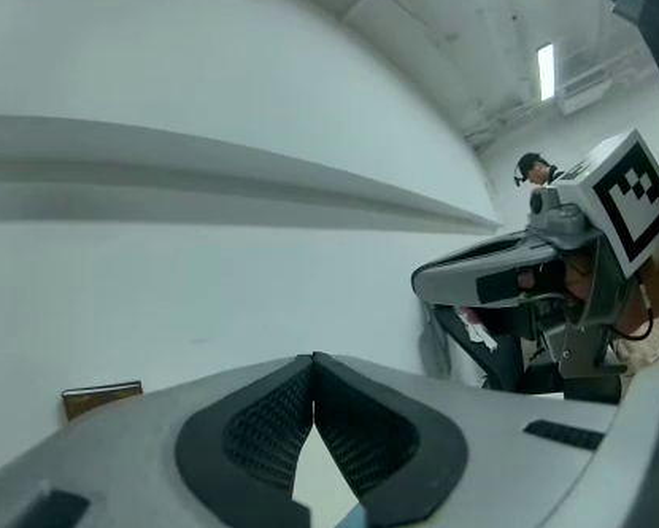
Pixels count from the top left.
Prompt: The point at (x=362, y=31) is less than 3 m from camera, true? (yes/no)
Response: Yes

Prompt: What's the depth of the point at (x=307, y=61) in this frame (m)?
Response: That's 0.819 m.

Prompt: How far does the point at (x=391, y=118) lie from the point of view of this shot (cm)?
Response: That's 123.1 cm.

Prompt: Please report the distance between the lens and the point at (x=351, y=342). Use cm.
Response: The point at (x=351, y=342) sits about 82.0 cm away.

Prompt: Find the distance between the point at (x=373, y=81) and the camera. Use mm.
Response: Estimated at 1264 mm.

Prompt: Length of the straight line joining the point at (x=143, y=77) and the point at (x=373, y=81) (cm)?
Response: Around 137.2 cm, point to point.

